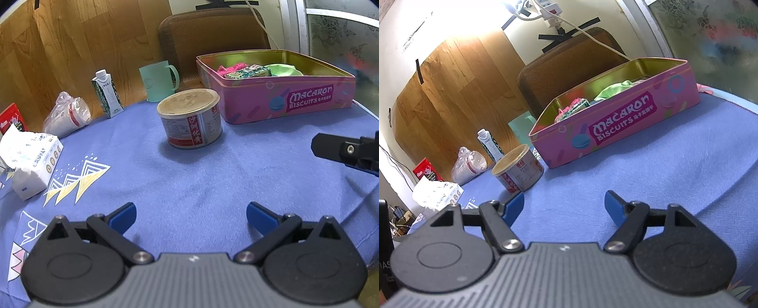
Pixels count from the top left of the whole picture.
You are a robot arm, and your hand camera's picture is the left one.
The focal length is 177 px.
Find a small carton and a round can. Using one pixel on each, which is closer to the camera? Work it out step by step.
Small carton: at (108, 95), depth ≈ 39.2 cm
Round can: at (190, 119), depth ≈ 20.5 cm
Depths: 20.5 < 39.2
Closer: round can
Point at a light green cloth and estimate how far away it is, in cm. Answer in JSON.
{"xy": [284, 70], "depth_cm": 30.5}
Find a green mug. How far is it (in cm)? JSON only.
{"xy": [158, 81], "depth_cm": 40.3}
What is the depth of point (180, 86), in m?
0.459
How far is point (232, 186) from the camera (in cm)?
17.5
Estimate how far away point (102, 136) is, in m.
0.333
